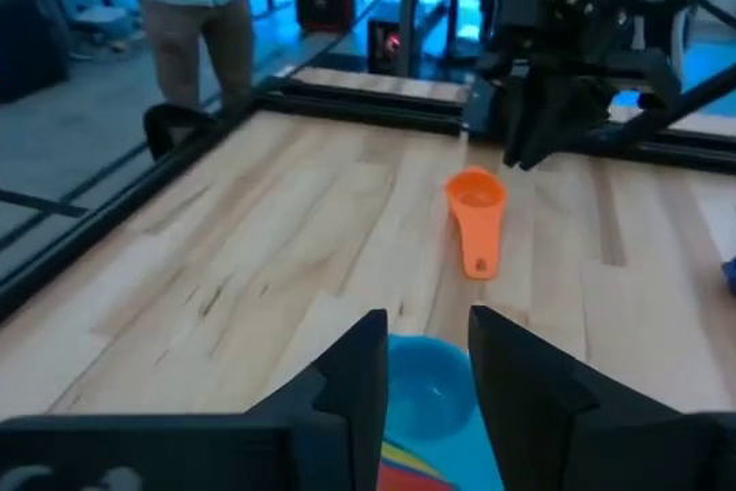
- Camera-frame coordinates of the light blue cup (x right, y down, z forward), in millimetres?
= 26, 93, 234
